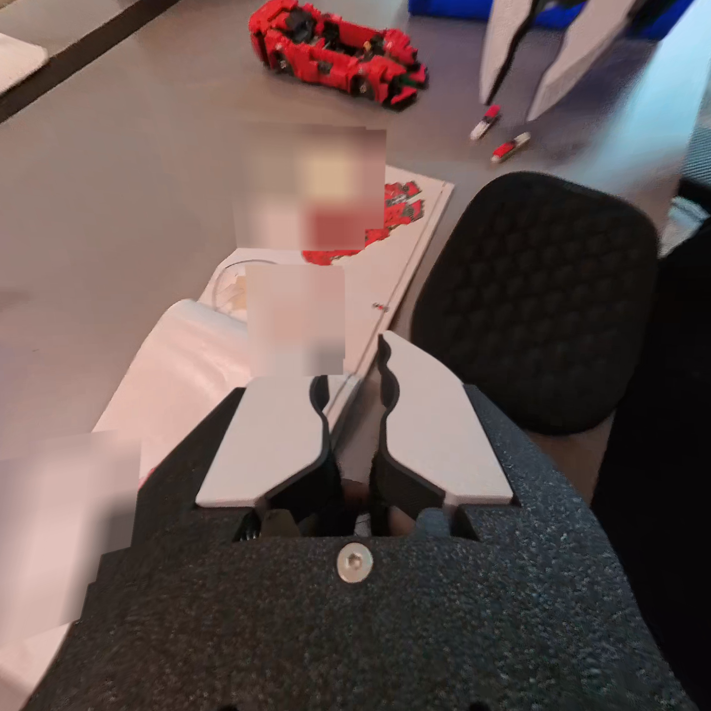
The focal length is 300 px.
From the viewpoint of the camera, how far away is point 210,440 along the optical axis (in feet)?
0.25

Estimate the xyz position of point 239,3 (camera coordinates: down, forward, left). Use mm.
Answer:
(-420, 356, 138)

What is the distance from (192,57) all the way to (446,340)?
1.341 feet

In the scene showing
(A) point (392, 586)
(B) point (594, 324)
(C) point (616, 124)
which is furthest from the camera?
(C) point (616, 124)

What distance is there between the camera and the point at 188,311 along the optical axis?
193 millimetres

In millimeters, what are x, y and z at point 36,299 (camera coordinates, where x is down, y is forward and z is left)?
(-40, 213, 228)

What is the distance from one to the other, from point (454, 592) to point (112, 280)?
27.3 cm

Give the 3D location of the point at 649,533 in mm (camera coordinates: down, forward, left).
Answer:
(84, 142, -140)

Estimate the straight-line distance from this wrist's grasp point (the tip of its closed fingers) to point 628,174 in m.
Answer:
0.27

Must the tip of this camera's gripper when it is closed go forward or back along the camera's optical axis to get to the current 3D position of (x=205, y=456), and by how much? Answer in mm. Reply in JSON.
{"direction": "back", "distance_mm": 71}

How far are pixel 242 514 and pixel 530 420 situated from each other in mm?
154

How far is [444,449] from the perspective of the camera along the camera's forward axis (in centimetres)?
7.4

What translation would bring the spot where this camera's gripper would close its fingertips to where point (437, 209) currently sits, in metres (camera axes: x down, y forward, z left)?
(-0.105, 0.087, -0.064)

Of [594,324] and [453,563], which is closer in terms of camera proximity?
[453,563]

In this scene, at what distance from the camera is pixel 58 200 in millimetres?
247

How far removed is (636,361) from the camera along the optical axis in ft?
0.54

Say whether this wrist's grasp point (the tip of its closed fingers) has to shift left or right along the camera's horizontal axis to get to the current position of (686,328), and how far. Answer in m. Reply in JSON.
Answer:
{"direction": "right", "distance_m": 0.197}

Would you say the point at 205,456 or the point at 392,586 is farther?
the point at 205,456

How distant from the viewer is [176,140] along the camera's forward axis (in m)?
0.27

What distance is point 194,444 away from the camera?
0.08m

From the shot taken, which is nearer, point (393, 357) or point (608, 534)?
point (393, 357)

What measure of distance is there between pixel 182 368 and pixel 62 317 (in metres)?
0.11

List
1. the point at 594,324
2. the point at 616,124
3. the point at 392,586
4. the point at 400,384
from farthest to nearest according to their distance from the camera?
the point at 616,124, the point at 594,324, the point at 400,384, the point at 392,586

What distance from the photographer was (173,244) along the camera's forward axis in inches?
8.95

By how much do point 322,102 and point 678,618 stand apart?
16.77 inches

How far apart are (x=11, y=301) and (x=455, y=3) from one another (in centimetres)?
49.6

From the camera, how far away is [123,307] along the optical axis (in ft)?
0.68
